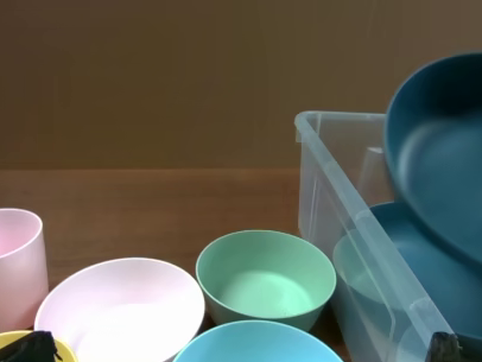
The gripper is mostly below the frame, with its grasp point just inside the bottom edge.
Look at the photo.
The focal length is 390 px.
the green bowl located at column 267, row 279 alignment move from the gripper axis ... right 2 cm, down 15 cm
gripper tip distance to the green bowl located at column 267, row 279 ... 29 cm
